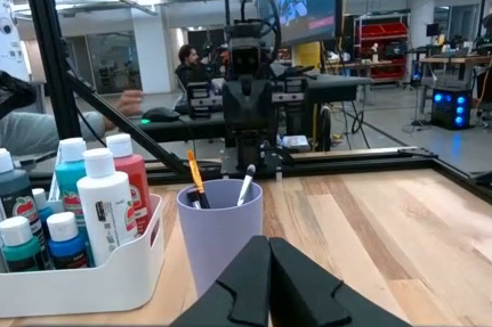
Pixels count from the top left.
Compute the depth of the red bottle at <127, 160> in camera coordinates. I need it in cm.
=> 41.8
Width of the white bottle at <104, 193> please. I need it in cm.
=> 4.7
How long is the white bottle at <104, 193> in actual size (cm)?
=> 9.9
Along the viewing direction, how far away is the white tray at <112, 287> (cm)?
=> 37.5
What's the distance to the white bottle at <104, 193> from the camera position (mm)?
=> 350
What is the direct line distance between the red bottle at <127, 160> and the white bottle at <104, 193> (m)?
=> 0.077
